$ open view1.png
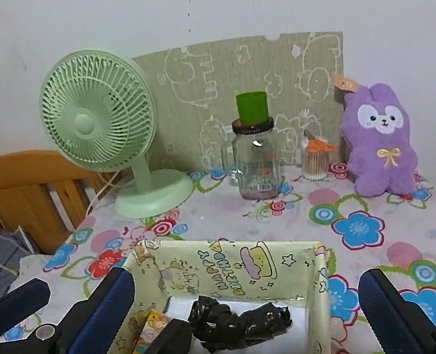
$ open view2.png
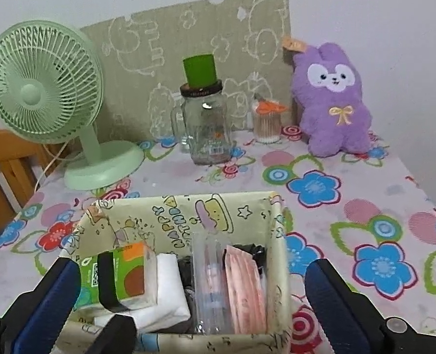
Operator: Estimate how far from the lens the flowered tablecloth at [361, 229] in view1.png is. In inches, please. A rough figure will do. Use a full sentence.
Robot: The camera sees the flowered tablecloth at [361, 229] in view1.png at a depth of 15 inches.
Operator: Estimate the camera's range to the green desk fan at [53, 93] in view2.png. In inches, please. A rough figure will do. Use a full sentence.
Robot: The z-distance from the camera to the green desk fan at [53, 93] in view2.png is 15 inches.
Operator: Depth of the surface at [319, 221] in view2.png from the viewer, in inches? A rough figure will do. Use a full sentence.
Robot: From where the picture was taken, the surface at [319, 221] in view2.png is about 15 inches away.
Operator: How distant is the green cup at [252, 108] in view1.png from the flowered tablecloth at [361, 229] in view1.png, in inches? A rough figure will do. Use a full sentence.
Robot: The flowered tablecloth at [361, 229] in view1.png and the green cup at [252, 108] in view1.png are 10 inches apart.
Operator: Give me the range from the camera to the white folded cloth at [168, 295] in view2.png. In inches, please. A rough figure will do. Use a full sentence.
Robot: The distance between the lens and the white folded cloth at [168, 295] in view2.png is 9 inches.
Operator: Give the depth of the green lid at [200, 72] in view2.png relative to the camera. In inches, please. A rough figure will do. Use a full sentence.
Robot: The green lid at [200, 72] in view2.png sits 18 inches from the camera.
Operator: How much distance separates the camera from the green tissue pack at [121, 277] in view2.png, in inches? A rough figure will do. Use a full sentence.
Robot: From the lens, the green tissue pack at [121, 277] in view2.png is about 9 inches away.
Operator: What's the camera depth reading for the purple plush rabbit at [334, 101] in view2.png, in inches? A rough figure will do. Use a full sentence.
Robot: The depth at the purple plush rabbit at [334, 101] in view2.png is 19 inches.
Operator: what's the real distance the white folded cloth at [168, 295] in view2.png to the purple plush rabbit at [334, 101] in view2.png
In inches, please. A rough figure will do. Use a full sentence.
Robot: A string stretched from the white folded cloth at [168, 295] in view2.png to the purple plush rabbit at [334, 101] in view2.png would measure 16 inches.
